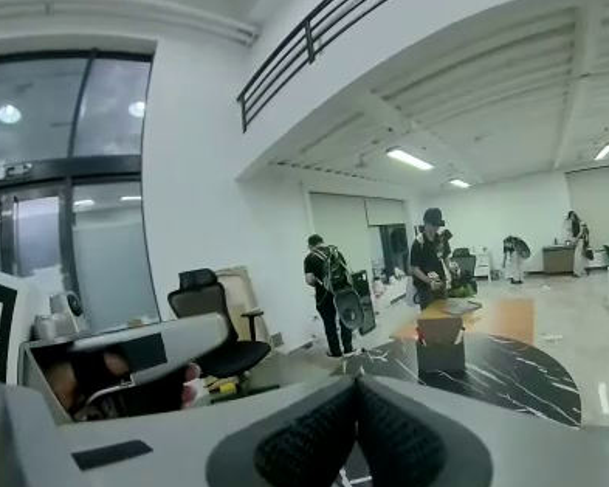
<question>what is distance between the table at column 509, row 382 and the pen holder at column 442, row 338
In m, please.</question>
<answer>About 0.281 m.</answer>
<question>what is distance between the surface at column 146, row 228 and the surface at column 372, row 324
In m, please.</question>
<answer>About 3.941 m.</answer>
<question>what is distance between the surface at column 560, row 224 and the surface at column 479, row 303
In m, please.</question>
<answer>About 5.068 m.</answer>
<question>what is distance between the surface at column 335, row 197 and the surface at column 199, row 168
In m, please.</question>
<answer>About 2.801 m.</answer>
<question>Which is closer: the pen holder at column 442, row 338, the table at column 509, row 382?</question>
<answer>The table sits closer.</answer>
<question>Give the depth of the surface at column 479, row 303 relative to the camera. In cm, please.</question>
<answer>The camera is 189.0 cm from the surface at column 479, row 303.</answer>
